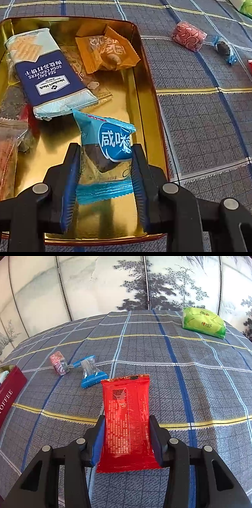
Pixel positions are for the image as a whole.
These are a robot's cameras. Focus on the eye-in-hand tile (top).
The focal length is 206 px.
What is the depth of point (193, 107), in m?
0.24
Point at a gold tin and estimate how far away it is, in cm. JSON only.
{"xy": [151, 84], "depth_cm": 19.5}
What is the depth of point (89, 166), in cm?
11.2
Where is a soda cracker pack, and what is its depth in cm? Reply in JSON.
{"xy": [47, 74], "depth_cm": 19.1}
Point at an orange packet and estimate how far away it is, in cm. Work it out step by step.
Pixel: (106, 52)
Endpoints: (81, 58), (130, 43)
Size in pixels = √((130 − 81)² + (58 − 43)²) = 51 px
Physical size ≈ 6.2 cm
Distance = focal length × physical size ÷ size in pixels = 206 × 6.2 ÷ 51 = 25.0 cm
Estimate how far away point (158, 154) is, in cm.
16.4
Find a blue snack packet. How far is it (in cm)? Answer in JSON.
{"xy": [107, 141], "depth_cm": 11.4}
